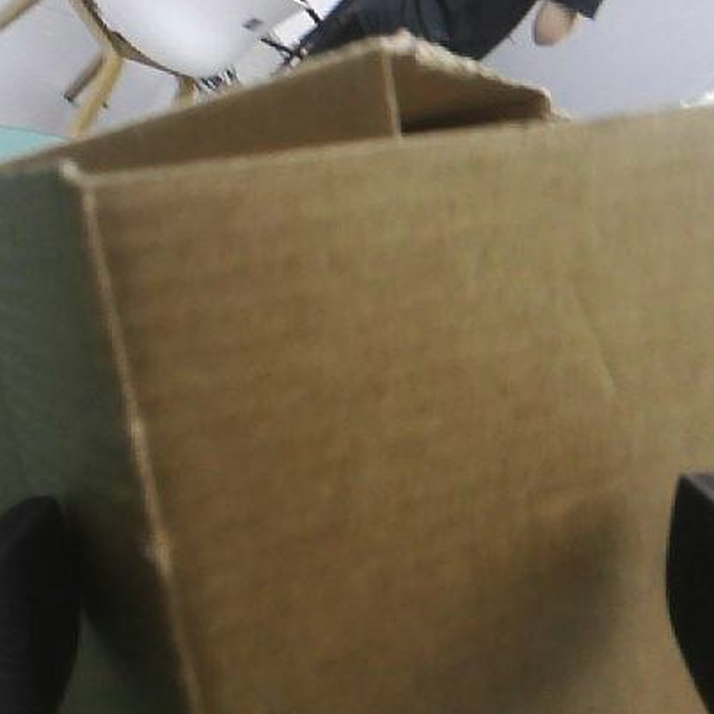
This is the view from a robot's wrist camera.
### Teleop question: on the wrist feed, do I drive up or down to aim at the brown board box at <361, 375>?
up

